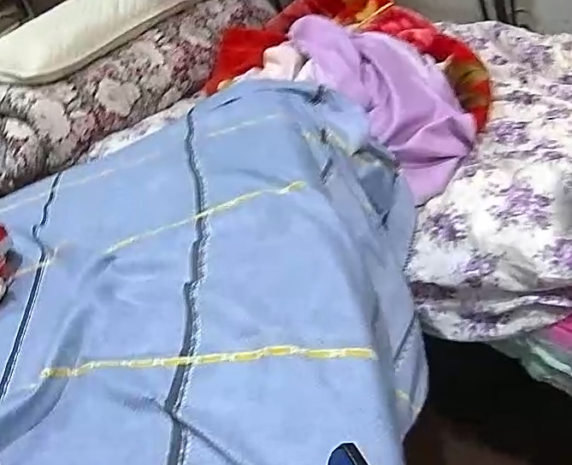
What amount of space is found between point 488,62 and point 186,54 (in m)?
0.722

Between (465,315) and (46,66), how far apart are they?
1.014 meters

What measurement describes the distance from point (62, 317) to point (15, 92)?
0.952 meters

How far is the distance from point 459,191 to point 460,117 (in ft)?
0.296

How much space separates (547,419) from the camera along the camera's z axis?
704 millimetres

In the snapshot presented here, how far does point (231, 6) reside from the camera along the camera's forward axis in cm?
136.8

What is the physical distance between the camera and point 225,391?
26.1 centimetres

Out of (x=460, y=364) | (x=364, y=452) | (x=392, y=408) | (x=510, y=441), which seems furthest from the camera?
(x=460, y=364)

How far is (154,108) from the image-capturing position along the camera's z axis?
1.209 m

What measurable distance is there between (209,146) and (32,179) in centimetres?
82.2

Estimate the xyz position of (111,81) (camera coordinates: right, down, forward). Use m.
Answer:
(-0.385, -0.360, 1.140)

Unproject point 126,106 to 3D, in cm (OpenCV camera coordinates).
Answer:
(-35.3, -29.8, 114.9)

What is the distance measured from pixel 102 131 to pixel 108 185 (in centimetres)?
67.8

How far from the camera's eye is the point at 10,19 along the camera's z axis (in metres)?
2.899

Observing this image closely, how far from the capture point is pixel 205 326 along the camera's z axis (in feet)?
0.988

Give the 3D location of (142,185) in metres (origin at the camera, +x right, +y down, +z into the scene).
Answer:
(-0.132, -0.046, 0.478)

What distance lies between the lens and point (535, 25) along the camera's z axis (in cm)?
129.3

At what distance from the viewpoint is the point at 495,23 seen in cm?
96.3

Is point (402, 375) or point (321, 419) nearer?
point (321, 419)

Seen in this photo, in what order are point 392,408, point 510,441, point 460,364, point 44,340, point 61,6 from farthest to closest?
point 61,6 > point 460,364 > point 510,441 > point 44,340 > point 392,408

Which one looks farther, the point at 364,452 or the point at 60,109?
the point at 60,109

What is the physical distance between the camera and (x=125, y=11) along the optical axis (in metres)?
1.206

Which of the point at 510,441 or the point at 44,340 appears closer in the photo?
the point at 44,340
